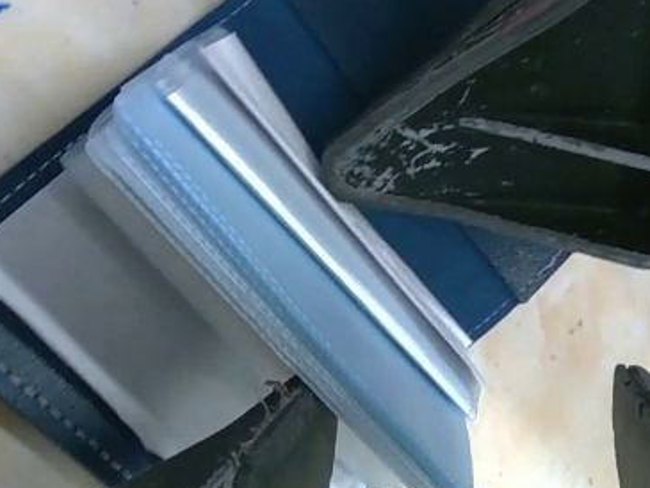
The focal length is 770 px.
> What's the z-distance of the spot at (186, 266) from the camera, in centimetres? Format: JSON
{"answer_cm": 13.4}
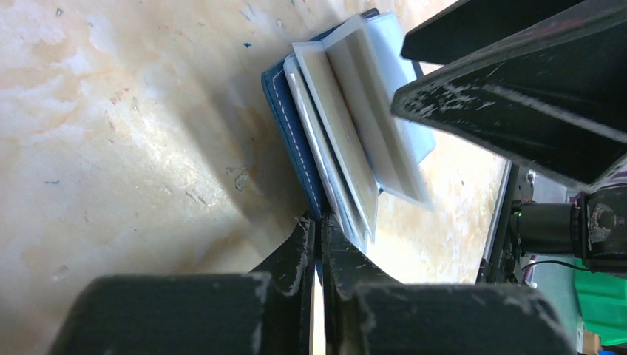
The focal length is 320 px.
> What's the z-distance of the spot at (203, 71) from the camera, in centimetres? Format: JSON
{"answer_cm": 13.3}
